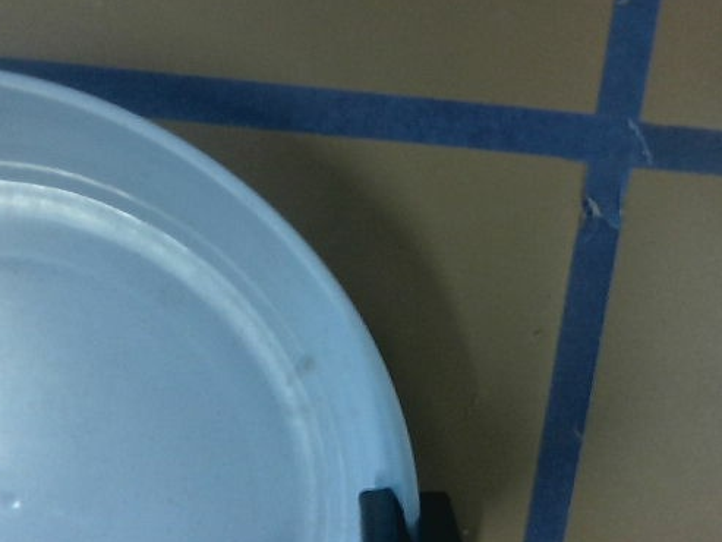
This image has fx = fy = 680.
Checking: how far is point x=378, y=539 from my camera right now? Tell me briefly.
13.3 centimetres, roughly.
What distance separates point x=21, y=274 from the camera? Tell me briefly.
15.7 centimetres from the camera.
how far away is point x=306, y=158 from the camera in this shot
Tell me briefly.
Estimated at 15.3 centimetres.
